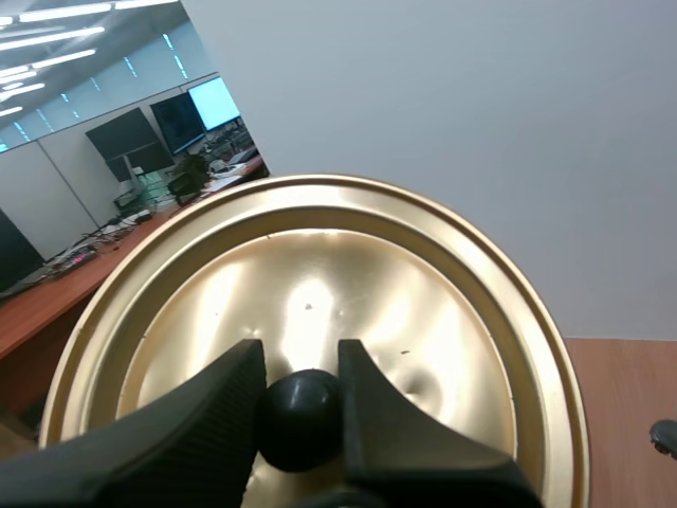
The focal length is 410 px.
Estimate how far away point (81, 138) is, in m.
2.394
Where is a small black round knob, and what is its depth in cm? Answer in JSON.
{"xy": [299, 406], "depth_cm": 11.3}
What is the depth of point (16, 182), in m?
2.121
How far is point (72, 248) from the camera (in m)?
2.259
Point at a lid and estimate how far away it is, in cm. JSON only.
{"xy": [299, 264], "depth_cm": 15.2}
